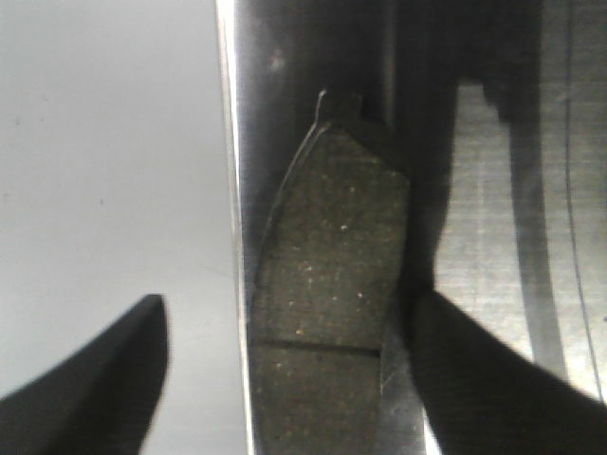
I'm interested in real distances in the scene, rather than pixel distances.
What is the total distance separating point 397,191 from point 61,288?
3.495 ft

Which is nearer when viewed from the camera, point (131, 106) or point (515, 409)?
point (515, 409)

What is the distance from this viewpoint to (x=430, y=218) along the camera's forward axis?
121 millimetres

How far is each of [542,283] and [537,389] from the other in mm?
59

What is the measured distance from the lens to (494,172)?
0.382ft

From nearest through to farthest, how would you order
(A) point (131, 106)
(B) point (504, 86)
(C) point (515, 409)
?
(C) point (515, 409)
(B) point (504, 86)
(A) point (131, 106)

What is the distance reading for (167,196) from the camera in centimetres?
94.3

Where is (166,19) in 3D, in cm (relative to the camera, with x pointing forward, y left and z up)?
(87.4, 23.6, 35.0)

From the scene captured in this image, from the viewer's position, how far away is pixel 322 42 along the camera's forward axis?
0.11 meters

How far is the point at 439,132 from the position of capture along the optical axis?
0.378ft

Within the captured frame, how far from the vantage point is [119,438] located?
8.2 cm

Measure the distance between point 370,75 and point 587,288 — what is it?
0.08 m

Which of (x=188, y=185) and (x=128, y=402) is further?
(x=188, y=185)

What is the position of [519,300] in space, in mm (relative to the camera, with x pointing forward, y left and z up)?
(124, -59, -25)

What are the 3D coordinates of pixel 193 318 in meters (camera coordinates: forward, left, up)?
(0.790, 0.168, -0.187)

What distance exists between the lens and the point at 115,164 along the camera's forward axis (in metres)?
0.94

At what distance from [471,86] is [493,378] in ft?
0.22

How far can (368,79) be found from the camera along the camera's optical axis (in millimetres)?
113

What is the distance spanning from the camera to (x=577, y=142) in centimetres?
11.2

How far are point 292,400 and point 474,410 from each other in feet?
0.18

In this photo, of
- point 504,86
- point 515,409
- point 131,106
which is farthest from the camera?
point 131,106

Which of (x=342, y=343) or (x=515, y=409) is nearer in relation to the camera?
(x=515, y=409)
